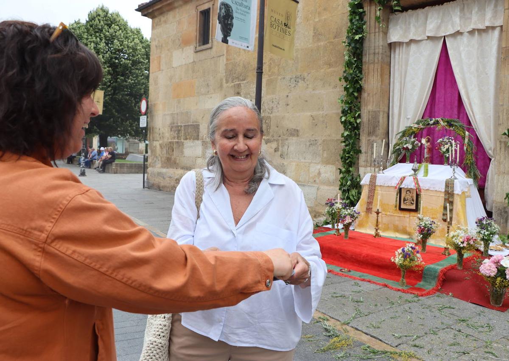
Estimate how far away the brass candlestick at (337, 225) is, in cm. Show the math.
Endpoints: (336, 214), (337, 235)
Actual size ≈ 34.7 cm
Apparent size = √((337 − 336)² + (235 − 214)²) = 21 px
Focal length ≈ 430 px
Depth = focal length × actual size ÷ apparent size = 430 × 34.7 ÷ 21 = 710.5 cm
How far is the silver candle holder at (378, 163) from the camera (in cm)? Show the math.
Endpoints: (378, 155), (378, 173)
Actual size ≈ 32.3 cm
Apparent size = 173 − 155 = 18 px
Depth = focal length × actual size ÷ apparent size = 430 × 32.3 ÷ 18 = 771.6 cm
